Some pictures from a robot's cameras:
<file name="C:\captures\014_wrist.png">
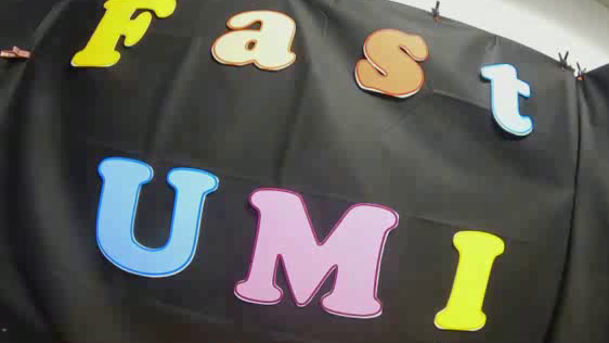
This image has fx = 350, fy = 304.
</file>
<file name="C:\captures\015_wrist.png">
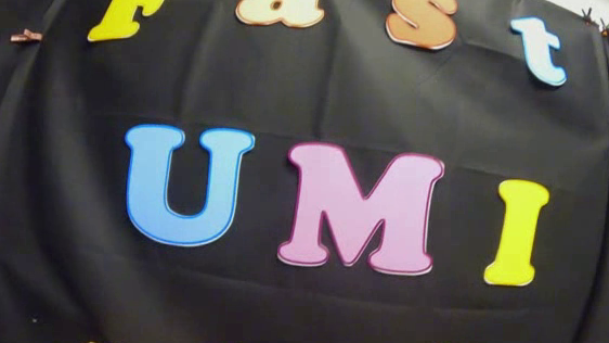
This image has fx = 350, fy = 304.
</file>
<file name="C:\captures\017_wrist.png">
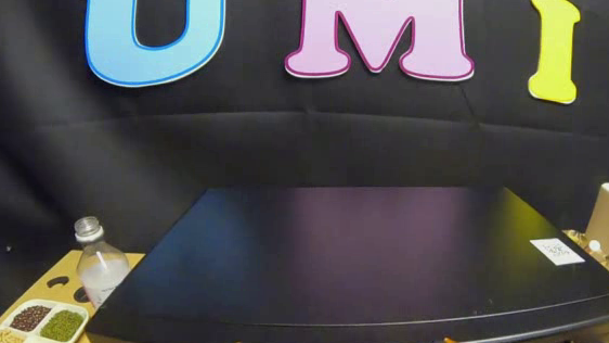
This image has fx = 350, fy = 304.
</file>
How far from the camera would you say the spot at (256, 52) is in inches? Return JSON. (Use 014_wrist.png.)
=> {"answer_in": 36.2}
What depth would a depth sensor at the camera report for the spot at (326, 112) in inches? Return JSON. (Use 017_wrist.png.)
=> {"answer_in": 24.8}
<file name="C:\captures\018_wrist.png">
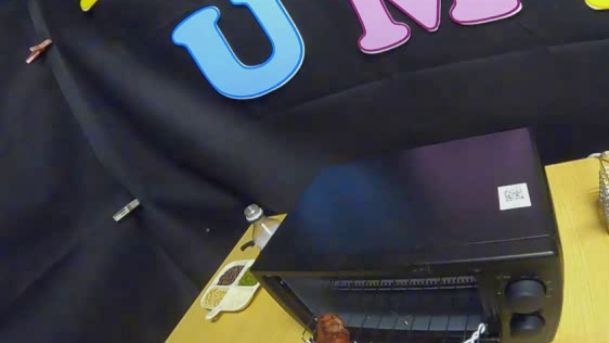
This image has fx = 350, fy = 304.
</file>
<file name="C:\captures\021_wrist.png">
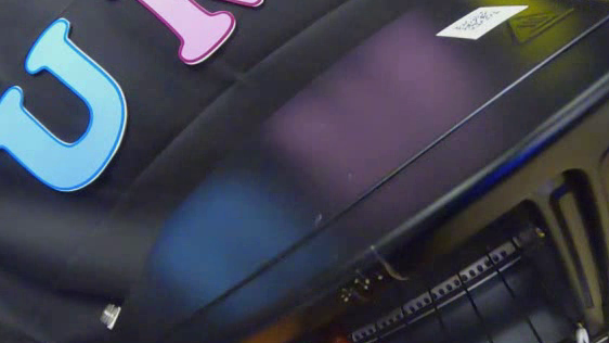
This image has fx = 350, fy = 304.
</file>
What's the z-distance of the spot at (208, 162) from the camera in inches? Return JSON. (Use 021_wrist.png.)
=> {"answer_in": 24.2}
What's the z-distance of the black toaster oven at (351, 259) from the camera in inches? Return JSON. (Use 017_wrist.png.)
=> {"answer_in": 8.2}
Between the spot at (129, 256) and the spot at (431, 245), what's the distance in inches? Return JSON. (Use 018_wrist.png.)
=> {"answer_in": 42.1}
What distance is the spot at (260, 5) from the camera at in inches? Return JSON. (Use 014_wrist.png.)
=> {"answer_in": 38.3}
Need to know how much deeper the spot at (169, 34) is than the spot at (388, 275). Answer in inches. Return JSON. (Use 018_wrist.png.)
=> {"answer_in": 20.8}
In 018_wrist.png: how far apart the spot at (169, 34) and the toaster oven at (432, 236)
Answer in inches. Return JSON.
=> {"answer_in": 34.1}
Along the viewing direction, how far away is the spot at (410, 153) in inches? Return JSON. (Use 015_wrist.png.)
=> {"answer_in": 30.9}
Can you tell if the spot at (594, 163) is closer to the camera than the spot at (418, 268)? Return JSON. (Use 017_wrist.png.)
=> {"answer": false}
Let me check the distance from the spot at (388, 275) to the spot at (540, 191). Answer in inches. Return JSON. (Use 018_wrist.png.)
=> {"answer_in": 6.7}
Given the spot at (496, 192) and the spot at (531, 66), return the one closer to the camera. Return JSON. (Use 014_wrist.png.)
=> {"answer": "spot at (496, 192)"}
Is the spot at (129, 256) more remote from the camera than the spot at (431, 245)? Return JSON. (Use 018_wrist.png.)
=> {"answer": true}
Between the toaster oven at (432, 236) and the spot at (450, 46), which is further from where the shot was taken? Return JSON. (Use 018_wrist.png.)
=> {"answer": "spot at (450, 46)"}
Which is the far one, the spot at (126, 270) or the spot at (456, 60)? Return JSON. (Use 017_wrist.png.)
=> {"answer": "spot at (456, 60)"}
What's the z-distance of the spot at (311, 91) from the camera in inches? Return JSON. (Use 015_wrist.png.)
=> {"answer_in": 32.1}
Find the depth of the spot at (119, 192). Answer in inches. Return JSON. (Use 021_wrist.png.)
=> {"answer_in": 24.5}
